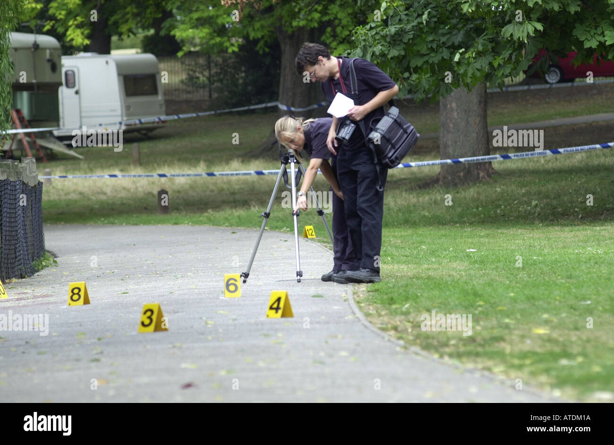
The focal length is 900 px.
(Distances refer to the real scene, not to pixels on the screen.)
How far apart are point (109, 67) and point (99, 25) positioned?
427cm

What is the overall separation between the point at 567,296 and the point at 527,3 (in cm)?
600

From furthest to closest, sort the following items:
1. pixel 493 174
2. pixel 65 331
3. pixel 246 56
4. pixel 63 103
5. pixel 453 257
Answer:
pixel 246 56 > pixel 63 103 > pixel 493 174 > pixel 453 257 > pixel 65 331

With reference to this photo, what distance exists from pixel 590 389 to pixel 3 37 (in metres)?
10.3

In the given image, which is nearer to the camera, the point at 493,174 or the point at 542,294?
the point at 542,294

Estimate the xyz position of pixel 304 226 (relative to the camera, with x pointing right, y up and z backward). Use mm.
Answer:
(-32, -67, -13406)

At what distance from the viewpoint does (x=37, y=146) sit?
99.3 feet

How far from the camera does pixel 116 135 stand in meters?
35.4

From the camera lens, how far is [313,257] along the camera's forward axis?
10531mm

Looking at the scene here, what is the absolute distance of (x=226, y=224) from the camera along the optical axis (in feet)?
52.9

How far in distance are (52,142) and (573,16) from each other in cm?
2121

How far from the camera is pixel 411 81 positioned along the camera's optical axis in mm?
14406

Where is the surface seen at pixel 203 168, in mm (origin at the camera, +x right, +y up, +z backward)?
(-2775, 1435, -24203)

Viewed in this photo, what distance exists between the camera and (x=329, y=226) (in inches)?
580

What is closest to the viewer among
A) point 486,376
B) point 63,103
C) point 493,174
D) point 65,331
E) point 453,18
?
point 486,376

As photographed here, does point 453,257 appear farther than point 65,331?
Yes

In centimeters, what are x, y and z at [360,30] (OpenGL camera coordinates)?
(83, 301, -1420)

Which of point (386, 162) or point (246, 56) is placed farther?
point (246, 56)

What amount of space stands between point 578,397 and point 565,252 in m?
5.70

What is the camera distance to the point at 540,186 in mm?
16719

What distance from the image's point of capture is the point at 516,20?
12.1 metres

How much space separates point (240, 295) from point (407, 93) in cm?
800

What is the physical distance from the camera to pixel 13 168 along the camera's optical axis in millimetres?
11422
